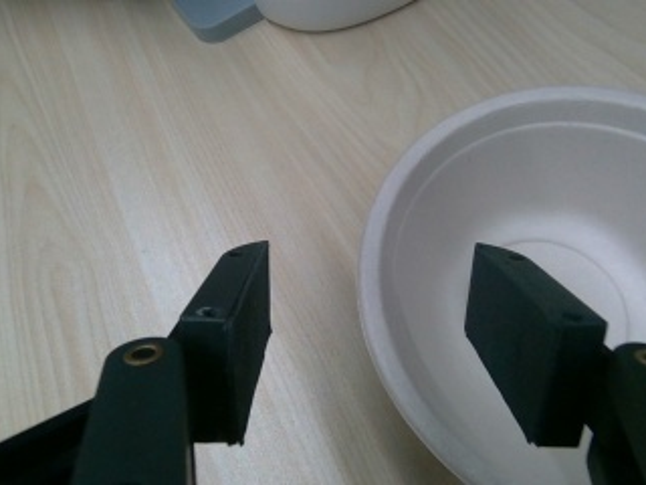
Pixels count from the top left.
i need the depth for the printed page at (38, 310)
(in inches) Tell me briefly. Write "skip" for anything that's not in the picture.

skip

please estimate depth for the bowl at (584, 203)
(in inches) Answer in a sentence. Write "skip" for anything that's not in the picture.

The camera's distance to the bowl at (584, 203) comes out to 6.5in.

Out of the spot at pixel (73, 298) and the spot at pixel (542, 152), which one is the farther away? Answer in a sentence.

When the spot at pixel (73, 298) and the spot at pixel (542, 152) are compared by camera distance, the farther is the spot at pixel (73, 298).

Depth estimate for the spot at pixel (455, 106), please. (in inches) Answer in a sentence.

Looking through the camera, the spot at pixel (455, 106) is about 8.0in away.

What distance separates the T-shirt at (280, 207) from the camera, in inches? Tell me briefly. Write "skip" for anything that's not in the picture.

skip

